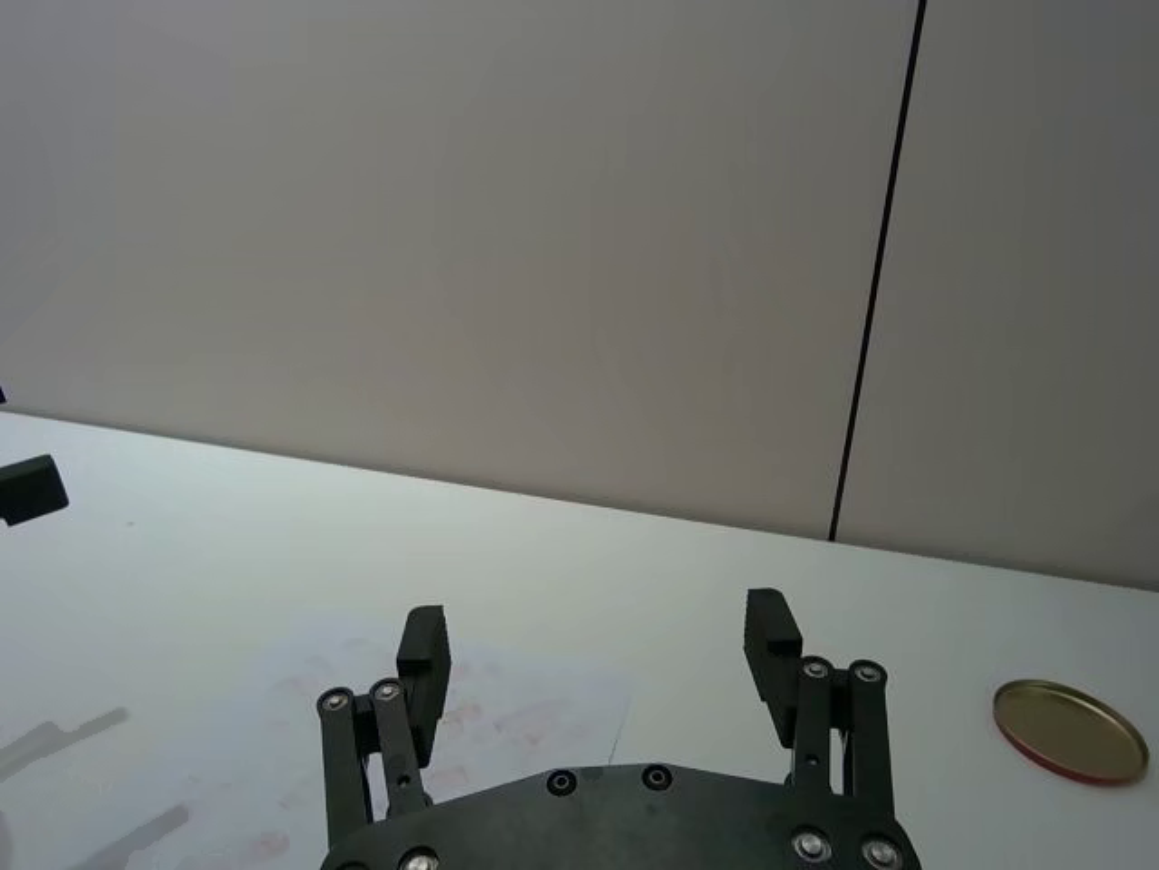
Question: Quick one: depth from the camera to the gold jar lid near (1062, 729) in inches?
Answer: 14.6

